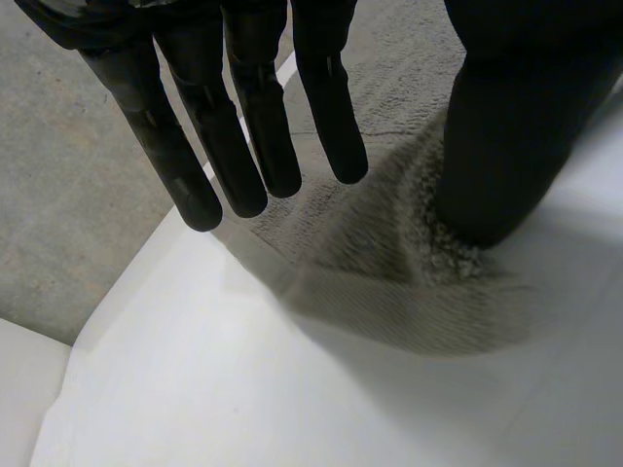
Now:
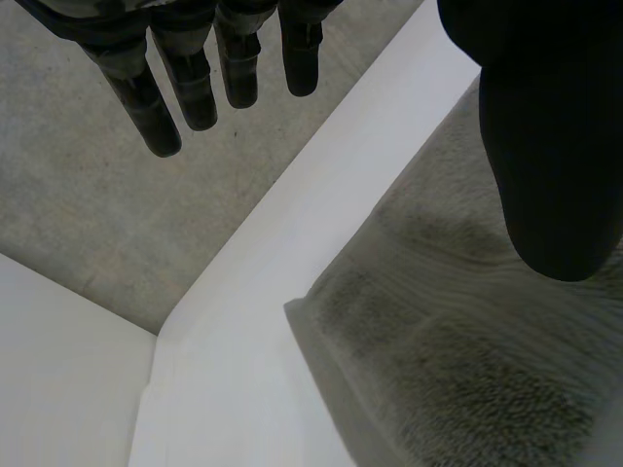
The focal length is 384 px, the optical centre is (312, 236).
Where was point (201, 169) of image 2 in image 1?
[119, 143]
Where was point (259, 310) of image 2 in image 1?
[190, 290]
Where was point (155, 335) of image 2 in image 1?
[69, 345]
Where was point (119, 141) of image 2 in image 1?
[7, 106]
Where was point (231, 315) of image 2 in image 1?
[156, 303]
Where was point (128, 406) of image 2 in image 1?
[24, 434]
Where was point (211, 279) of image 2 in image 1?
[136, 271]
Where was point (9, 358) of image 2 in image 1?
out of view
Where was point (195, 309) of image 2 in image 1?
[116, 307]
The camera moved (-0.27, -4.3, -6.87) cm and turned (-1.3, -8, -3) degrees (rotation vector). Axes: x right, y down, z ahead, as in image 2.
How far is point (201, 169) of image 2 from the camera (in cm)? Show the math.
Same point in image 1: (119, 143)
Lens distortion: small
With the camera's turn undone = (119, 143) rotated by (1.3, 8, 3) degrees = (186, 131)
Parallax in y = 131 - 169 = -38 px
Pixels from centre = 131 - 236 = -105 px
Depth = (focal length × move down - pixels from centre × move ahead) / parallax = (384 × (-4.3) - (-105) × (-6.87)) / (-38) = (-1651.2 - 721.35) / (-38) = -2372.55 / (-38) = 62.4 cm
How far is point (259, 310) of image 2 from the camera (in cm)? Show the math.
Same point in image 1: (190, 290)
Lens distortion: small
With the camera's turn undone = (190, 290) rotated by (1.3, 8, 3) degrees = (245, 275)
Parallax in y = 275 - 310 = -35 px
Pixels from centre = 275 - 236 = 39 px
Depth = (focal length × move down - pixels from centre × move ahead) / parallax = (384 × (-4.3) - 39 × (-6.87)) / (-35) = (-1651.2 - (-267.93)) / (-35) = -1383.27 / (-35) = 39.5 cm
